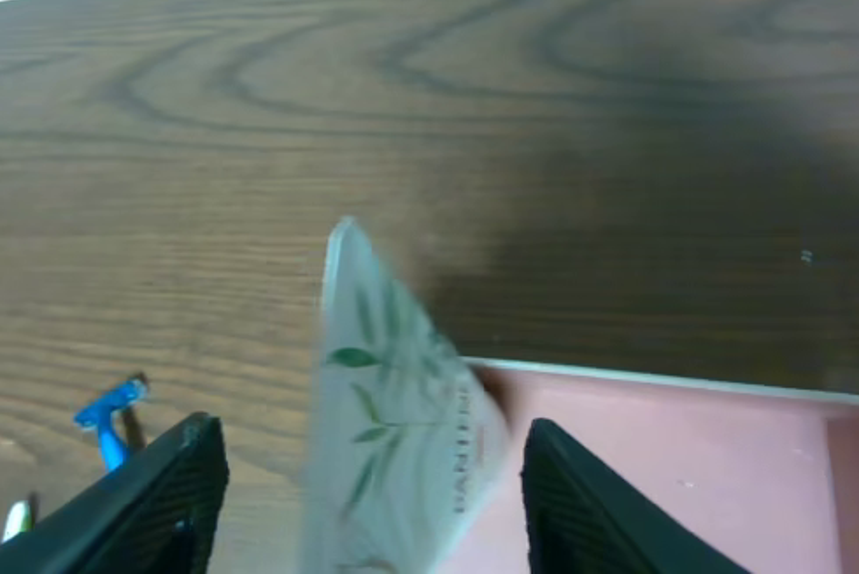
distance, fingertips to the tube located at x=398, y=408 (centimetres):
2.0
